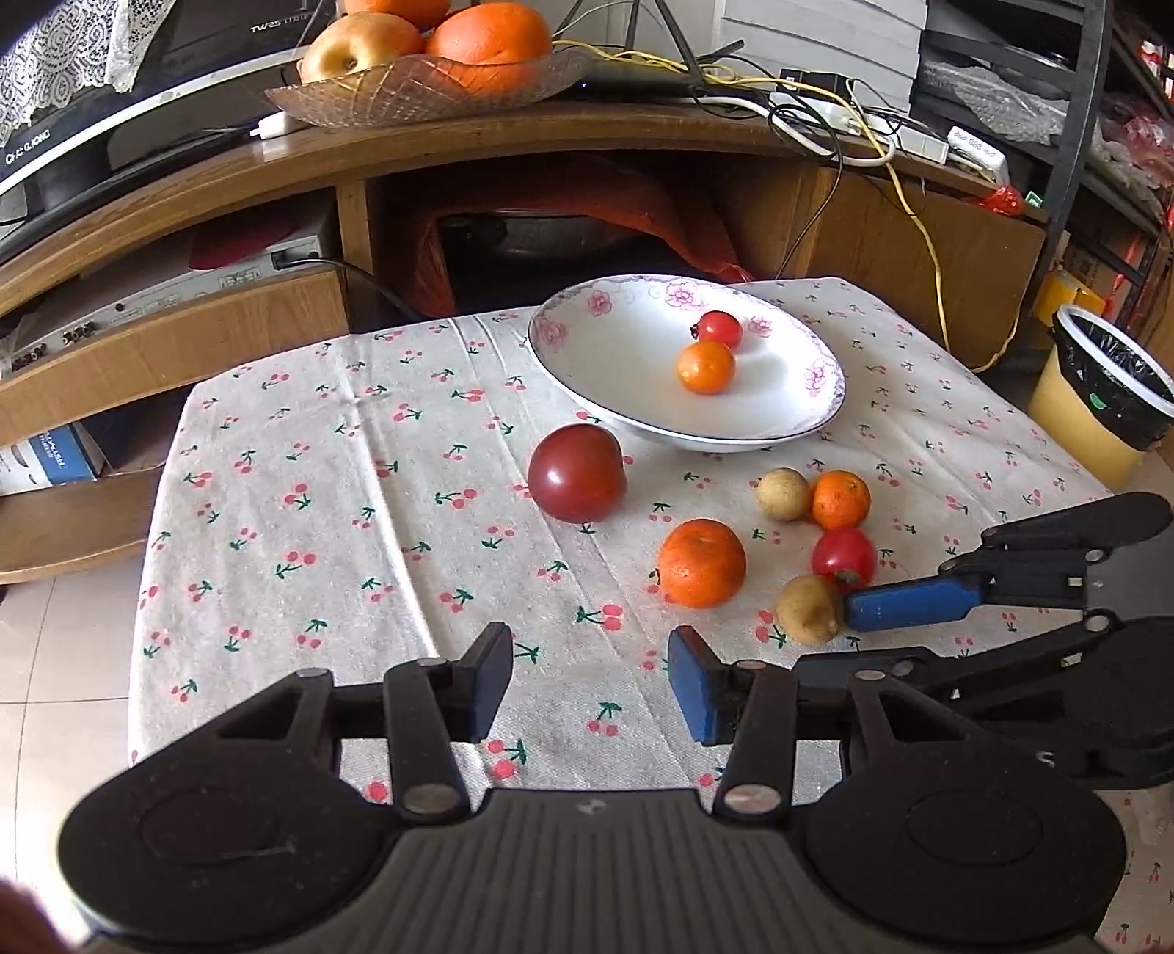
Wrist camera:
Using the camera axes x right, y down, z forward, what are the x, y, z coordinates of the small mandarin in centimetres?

[11.8, -0.4, 23.4]

